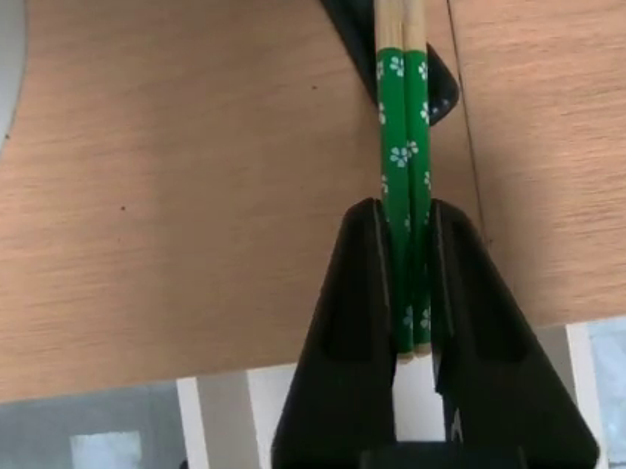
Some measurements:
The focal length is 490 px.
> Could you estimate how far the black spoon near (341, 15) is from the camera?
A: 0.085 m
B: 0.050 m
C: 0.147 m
C: 0.147 m
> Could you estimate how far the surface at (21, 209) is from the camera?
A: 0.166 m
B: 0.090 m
A: 0.166 m
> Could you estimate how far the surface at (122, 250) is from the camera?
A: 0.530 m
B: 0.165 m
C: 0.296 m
B: 0.165 m
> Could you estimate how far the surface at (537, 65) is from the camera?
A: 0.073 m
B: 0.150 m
B: 0.150 m
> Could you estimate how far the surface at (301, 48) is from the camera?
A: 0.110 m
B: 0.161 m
B: 0.161 m
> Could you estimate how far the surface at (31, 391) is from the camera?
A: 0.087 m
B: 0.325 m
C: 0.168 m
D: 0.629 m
C: 0.168 m
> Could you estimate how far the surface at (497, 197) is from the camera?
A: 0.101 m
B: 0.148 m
B: 0.148 m
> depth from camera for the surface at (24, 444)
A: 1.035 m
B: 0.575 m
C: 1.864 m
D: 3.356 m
A: 1.035 m
